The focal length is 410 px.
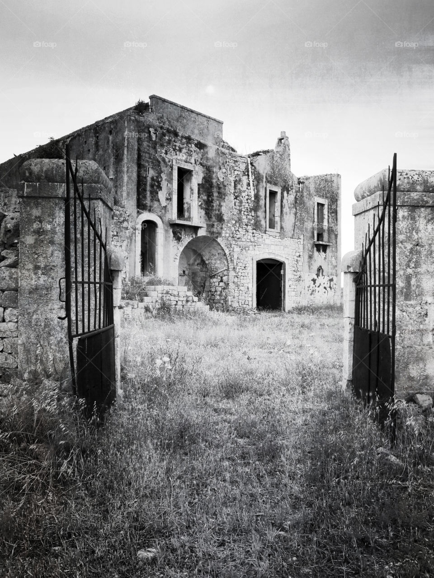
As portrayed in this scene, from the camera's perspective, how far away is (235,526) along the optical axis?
2387 mm

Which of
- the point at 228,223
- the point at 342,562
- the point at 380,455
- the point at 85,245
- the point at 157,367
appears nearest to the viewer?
the point at 342,562

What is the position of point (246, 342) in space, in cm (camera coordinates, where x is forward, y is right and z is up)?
(811, 58, -105)

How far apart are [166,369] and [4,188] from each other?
2849mm

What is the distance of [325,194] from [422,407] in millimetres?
15962

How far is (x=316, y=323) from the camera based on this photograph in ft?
38.0

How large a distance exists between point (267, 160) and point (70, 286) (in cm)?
1482

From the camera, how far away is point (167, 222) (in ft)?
44.6

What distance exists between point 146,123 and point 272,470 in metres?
12.3

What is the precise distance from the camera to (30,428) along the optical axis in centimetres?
293

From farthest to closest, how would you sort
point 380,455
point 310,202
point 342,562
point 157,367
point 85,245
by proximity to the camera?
point 310,202, point 157,367, point 85,245, point 380,455, point 342,562

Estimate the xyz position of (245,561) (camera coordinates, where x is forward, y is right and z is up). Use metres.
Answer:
(2.10, 0.14, -1.39)

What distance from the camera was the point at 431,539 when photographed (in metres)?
2.25

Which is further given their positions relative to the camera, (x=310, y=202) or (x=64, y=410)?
(x=310, y=202)

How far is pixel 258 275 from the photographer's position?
704 inches

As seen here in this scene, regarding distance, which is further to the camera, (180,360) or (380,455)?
(180,360)

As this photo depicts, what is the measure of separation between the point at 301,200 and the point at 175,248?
23.0 ft

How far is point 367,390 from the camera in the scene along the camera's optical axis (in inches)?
157

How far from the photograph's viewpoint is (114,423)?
3.67 meters

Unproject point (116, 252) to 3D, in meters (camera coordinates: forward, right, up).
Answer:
(4.35, -1.06, 0.39)

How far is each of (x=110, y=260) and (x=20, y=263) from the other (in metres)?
0.97

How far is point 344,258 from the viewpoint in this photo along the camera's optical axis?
4.52m

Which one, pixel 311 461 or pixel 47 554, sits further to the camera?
pixel 311 461
